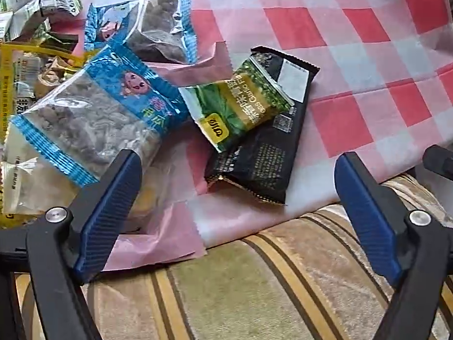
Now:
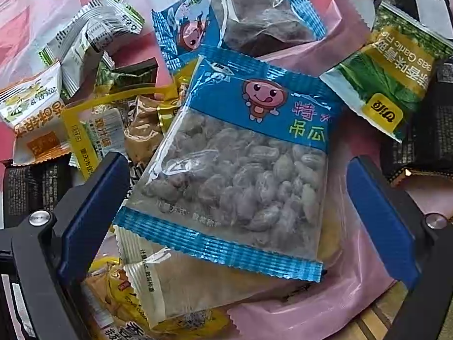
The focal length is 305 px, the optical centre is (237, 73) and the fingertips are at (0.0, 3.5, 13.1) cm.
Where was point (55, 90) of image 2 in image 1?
[2, 30]
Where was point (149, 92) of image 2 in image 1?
[65, 56]
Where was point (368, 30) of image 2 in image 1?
[232, 73]
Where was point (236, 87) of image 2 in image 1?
[120, 72]
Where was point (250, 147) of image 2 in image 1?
[112, 111]
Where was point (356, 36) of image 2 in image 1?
[219, 72]
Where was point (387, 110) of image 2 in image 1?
[218, 127]
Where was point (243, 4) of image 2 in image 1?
[151, 23]
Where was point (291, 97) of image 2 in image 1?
[152, 92]
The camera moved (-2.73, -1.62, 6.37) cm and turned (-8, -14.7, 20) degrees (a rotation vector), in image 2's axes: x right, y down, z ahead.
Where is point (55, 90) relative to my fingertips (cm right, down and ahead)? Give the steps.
In image 1: (2, 30)
Lens distortion: too large to triangulate
Depth by eye ~ 16.5 cm
Right of the camera ~ -11.3 cm
Down from the camera ~ 1.1 cm
Offset = (right, down, depth) - fingertips = (-11.3, 1.1, 16.5) - (0.0, 3.5, 13.1) = (-11.3, -2.4, 3.4) cm
Between the fingers? no
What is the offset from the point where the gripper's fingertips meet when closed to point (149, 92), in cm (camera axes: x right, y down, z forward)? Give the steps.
In image 1: (65, 56)
Lens distortion: too large to triangulate
Depth by eye ~ 15.8 cm
Right of the camera = (x - centre x) * depth / focal length = (149 - 237) * 15.8 / 305 = -4.6 cm
Down from the camera = (y - centre y) * depth / focal length = (92 - 73) * 15.8 / 305 = 1.0 cm
Offset = (right, down, depth) - fingertips = (-4.6, 1.0, 15.8) - (0.0, 3.5, 13.1) = (-4.6, -2.5, 2.7) cm
Between the fingers? no
